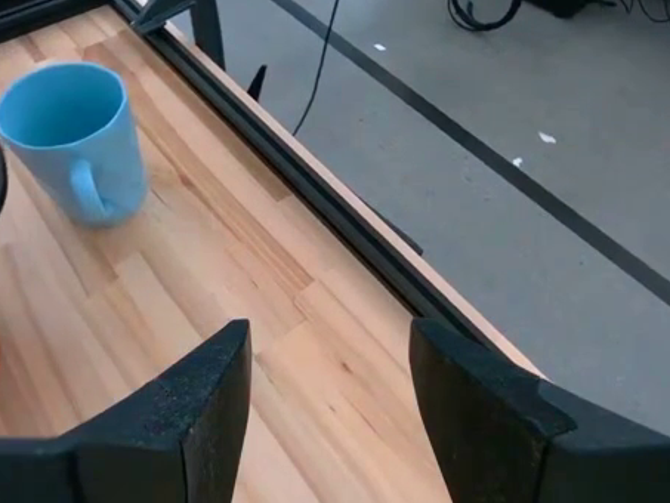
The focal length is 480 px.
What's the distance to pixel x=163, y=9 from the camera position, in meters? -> Around 0.486 meters.
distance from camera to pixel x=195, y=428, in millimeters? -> Around 61 millimeters.
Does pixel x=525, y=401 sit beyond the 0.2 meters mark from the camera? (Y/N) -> N.
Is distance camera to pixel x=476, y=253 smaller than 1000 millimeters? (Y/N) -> N.
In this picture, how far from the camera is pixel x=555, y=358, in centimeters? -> Around 130.8 centimeters.
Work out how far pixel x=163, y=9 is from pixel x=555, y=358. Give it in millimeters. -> Around 1238 millimeters.
